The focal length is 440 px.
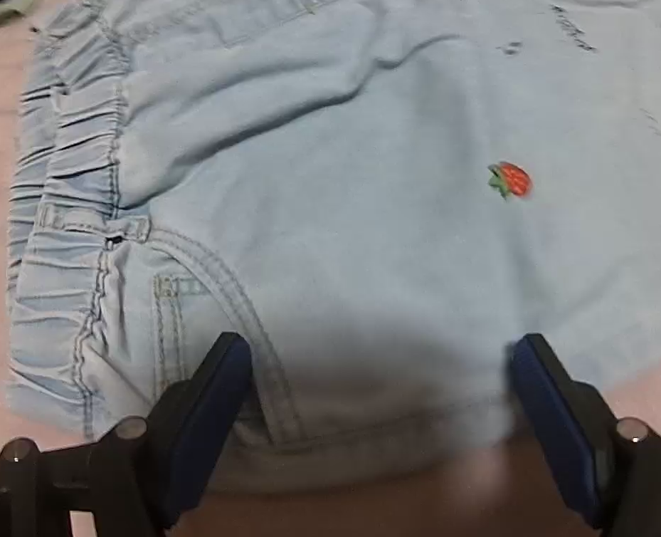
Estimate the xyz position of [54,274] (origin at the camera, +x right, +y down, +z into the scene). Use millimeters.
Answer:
(-92, 4, 124)

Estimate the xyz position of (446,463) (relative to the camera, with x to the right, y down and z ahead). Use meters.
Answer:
(0.029, 0.052, 0.105)

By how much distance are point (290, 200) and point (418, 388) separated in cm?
6.8

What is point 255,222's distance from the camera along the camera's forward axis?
0.132 meters

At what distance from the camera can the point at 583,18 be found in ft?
0.540

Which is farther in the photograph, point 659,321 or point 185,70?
point 185,70

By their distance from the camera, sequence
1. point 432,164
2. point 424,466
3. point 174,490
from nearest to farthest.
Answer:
point 174,490 < point 424,466 < point 432,164

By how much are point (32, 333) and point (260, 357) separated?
7.7cm

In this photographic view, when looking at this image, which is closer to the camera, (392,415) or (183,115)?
(392,415)

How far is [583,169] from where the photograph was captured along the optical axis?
13.3 cm

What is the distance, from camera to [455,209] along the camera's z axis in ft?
0.422

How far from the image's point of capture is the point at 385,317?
116mm

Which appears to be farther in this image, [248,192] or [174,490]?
[248,192]

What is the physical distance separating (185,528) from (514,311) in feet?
0.366

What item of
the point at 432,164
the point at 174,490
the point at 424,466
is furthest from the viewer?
the point at 432,164

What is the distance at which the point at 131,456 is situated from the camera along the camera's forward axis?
6.9 cm

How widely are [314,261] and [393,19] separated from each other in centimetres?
11.9

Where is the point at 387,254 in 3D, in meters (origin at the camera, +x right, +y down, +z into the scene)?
(0.016, -0.004, 0.125)

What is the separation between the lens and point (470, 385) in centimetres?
10.9

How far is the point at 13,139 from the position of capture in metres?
0.156

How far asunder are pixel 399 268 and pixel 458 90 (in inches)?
2.87

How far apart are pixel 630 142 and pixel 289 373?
148 millimetres

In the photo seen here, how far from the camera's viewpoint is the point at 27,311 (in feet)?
0.388
